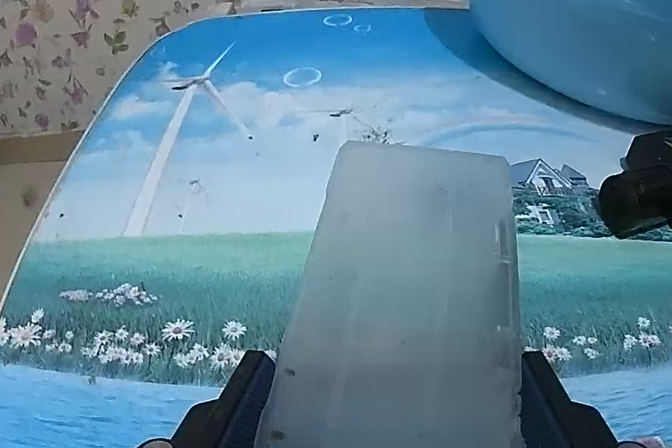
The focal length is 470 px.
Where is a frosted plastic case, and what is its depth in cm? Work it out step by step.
Pixel: (404, 308)
Endpoints: (291, 315), (522, 341)
Apparent span = √((522 − 291)² + (341 − 315)²) = 232 px
Real span ≈ 5.8 cm
Depth = focal length × real span ÷ apparent span = 470 × 5.8 ÷ 232 = 11.8 cm
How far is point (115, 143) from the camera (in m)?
0.207
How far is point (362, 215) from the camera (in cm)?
13.2
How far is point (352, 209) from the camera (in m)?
0.134
